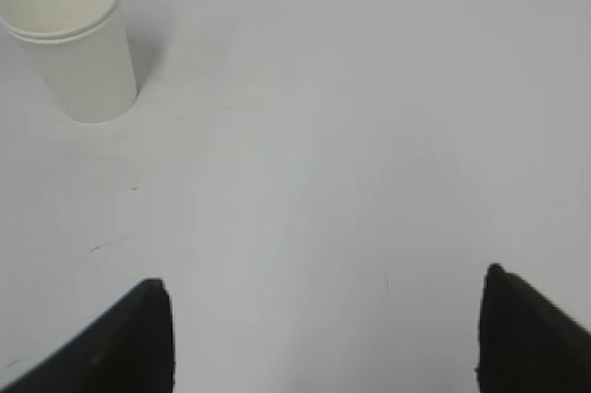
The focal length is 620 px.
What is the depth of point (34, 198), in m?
0.40
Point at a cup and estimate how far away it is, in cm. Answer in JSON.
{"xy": [57, 5], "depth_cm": 39.5}
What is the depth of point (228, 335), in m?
0.35
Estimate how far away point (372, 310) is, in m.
0.36
